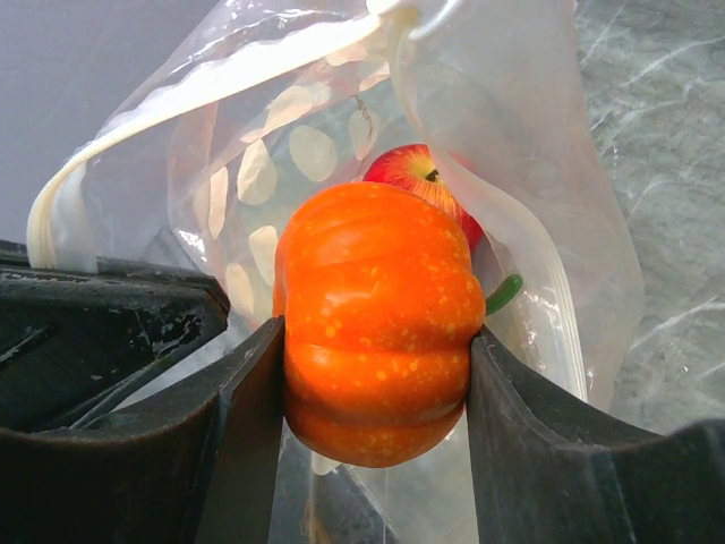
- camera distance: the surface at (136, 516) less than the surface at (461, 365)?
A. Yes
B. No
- A
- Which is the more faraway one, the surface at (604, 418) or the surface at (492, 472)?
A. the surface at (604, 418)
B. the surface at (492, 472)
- B
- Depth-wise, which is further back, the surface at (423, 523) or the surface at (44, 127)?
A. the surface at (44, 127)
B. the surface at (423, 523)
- A
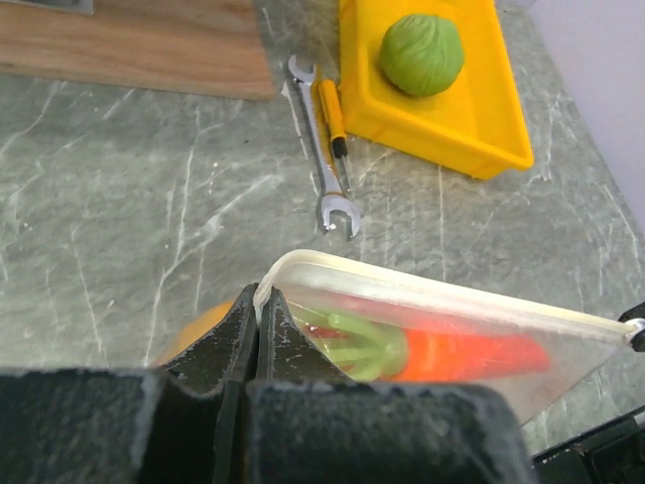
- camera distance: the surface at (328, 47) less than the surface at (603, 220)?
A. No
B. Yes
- B
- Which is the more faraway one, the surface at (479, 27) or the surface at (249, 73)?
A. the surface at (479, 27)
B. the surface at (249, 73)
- A
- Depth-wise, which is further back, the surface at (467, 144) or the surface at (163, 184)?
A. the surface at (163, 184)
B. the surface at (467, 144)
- B
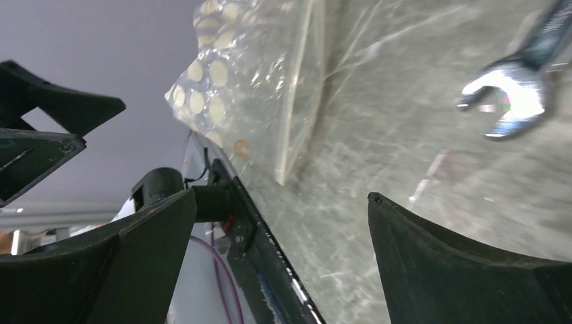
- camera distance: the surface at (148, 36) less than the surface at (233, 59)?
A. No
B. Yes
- A
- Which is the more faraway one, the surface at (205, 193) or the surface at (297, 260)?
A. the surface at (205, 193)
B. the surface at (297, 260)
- A
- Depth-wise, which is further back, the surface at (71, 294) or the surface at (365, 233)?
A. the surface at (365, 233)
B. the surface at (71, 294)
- A
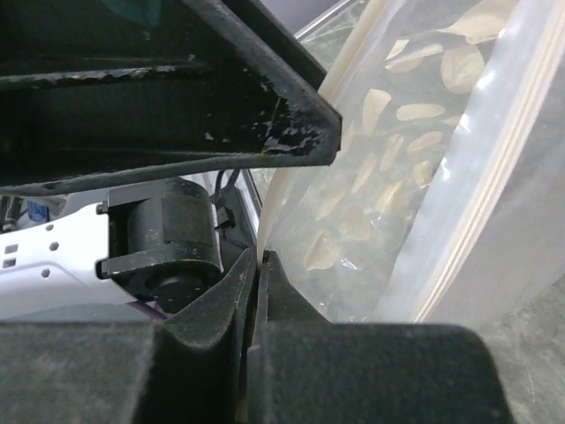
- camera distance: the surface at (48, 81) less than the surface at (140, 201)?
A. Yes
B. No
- A
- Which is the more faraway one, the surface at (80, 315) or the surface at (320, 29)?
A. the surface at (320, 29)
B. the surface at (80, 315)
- A
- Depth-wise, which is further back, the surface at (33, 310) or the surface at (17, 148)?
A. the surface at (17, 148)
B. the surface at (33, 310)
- B
